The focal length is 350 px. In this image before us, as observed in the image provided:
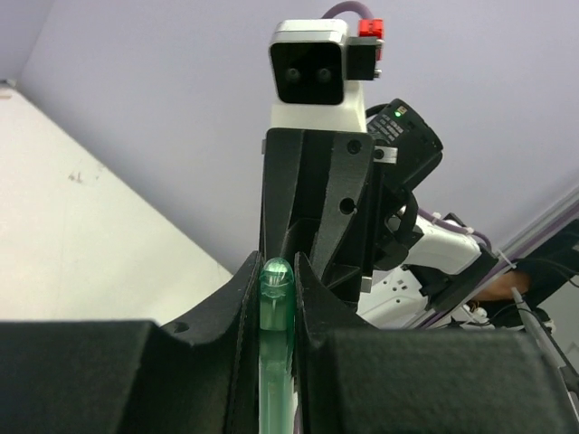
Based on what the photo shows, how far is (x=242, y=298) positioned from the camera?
0.094 metres

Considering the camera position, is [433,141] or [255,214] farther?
[255,214]

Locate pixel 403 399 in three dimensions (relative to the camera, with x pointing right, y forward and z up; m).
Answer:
(0.010, 0.032, -0.017)

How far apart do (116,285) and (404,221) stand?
0.463 metres

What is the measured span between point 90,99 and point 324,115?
763 millimetres

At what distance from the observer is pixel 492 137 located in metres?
0.652

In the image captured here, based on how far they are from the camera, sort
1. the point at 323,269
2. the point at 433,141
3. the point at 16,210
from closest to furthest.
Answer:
the point at 323,269 → the point at 433,141 → the point at 16,210

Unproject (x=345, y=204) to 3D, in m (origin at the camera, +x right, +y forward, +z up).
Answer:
(0.025, 0.180, 0.008)

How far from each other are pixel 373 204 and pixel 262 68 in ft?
1.896

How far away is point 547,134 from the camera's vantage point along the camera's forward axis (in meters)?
0.632

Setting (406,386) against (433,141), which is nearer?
(406,386)

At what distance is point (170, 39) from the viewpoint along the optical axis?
709 mm

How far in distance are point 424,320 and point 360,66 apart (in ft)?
1.526

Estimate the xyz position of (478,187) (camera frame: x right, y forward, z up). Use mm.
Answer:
(357, 684, 63)

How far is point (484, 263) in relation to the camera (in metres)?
0.476

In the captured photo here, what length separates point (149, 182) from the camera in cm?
80.9

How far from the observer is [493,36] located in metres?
0.603

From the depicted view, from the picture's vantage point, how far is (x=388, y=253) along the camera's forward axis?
31.8 centimetres

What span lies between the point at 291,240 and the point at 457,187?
1.986 feet

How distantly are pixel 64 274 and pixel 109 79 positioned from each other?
45.9 centimetres

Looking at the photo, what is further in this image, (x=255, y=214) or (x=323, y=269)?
(x=255, y=214)

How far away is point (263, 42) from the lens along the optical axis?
68.4cm

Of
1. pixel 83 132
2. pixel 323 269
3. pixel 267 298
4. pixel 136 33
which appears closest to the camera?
pixel 267 298
